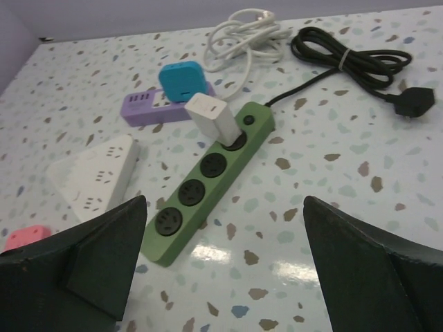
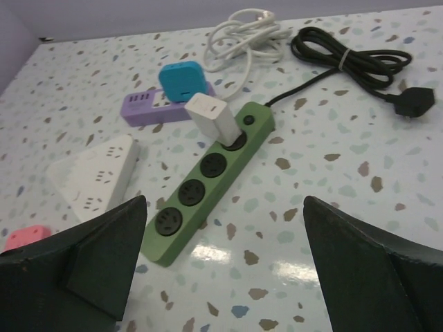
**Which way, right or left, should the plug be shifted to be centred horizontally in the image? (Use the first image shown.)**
left

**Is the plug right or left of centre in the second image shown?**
right

